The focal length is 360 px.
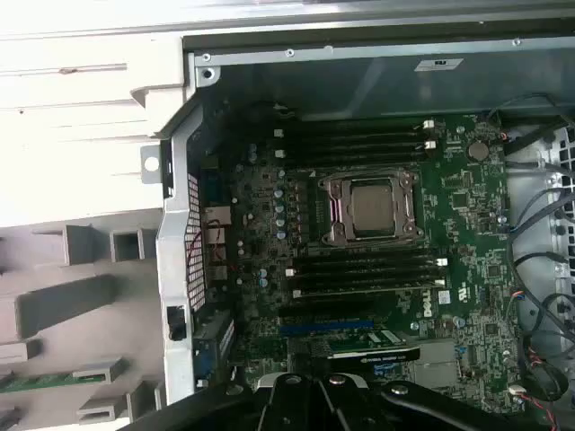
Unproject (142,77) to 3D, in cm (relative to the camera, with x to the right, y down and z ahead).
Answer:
(-8.5, -8.5, 20.9)

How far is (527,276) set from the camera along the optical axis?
36.6 centimetres

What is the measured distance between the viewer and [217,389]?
10.6 cm

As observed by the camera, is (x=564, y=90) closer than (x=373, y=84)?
No

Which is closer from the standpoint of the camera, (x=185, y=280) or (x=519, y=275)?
(x=185, y=280)

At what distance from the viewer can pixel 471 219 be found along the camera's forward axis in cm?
36.2

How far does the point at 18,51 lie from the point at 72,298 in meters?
0.281

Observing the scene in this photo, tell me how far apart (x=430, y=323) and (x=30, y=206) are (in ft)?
1.415

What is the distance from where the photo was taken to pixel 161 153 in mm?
222

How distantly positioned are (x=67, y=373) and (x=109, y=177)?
0.204m

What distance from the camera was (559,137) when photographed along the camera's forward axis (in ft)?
1.229

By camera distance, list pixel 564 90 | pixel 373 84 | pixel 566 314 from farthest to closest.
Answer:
pixel 566 314
pixel 564 90
pixel 373 84

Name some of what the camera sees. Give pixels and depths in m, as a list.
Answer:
- grey fixture plate [64,305]: 0.281 m
- CPU socket [371,208]: 0.354 m

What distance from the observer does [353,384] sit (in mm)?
113

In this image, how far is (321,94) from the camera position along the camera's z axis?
0.298 meters

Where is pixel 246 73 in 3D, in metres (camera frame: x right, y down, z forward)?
(-0.026, -0.096, 0.230)

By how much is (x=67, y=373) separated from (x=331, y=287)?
27.9 centimetres

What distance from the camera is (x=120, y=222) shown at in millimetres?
366
